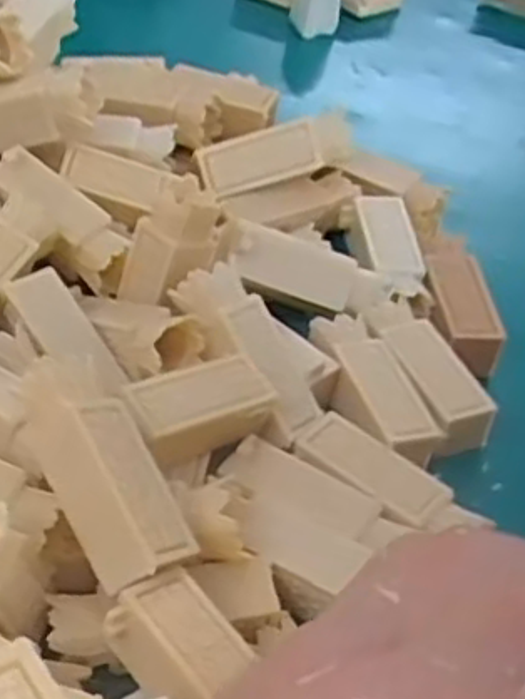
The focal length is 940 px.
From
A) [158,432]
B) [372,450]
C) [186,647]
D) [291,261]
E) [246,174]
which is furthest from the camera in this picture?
[246,174]

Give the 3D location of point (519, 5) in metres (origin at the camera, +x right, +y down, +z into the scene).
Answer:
(0.134, -0.178, 0.559)

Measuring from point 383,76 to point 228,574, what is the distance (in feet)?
1.06

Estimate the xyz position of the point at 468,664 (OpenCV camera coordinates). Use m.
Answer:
(0.027, 0.041, 0.121)

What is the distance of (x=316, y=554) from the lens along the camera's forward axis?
0.854ft

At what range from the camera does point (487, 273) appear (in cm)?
37.8

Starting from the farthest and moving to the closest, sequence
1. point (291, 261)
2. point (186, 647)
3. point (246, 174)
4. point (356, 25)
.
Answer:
1. point (356, 25)
2. point (246, 174)
3. point (291, 261)
4. point (186, 647)

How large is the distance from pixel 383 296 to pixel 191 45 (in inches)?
11.31

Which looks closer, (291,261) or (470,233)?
(291,261)

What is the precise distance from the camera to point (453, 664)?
12.1 centimetres

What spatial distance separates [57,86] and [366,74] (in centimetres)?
20.9

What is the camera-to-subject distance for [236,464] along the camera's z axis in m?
0.28

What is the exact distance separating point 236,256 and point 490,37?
0.28m

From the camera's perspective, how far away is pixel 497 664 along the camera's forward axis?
0.395 ft

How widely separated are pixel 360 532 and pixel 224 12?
1.242 ft

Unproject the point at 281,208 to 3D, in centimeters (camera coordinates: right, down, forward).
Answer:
(0.7, -5.3, 38.5)

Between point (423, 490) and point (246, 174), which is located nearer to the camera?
point (423, 490)

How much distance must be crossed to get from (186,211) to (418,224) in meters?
0.12

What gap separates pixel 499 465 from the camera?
324 mm

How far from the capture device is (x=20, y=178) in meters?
0.34

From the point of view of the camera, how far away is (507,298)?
1.216 ft

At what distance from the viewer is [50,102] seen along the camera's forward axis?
0.34 metres
